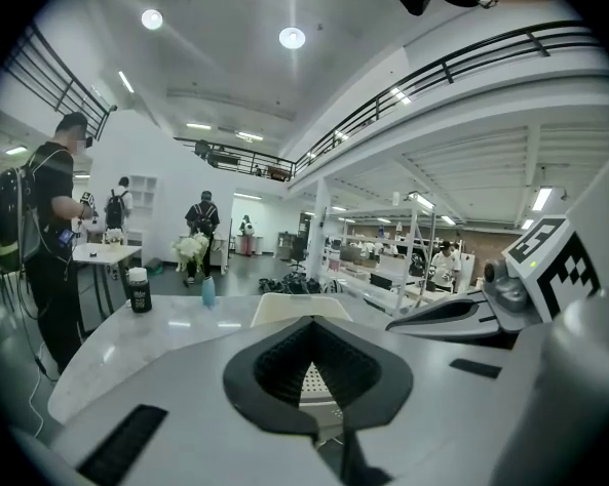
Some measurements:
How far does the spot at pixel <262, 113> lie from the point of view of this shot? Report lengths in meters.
Close to 4.10 m.
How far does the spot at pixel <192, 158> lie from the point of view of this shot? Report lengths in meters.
Close to 2.81 m.
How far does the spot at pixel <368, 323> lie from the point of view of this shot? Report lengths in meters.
Close to 0.63 m.
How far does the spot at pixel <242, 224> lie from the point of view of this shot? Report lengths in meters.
Close to 4.97 m.
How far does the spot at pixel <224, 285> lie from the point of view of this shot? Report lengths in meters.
Close to 2.53 m.
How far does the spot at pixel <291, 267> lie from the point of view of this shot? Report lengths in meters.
Close to 4.69 m.
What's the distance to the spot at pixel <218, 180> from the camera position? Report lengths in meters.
I'd say 3.19 m.
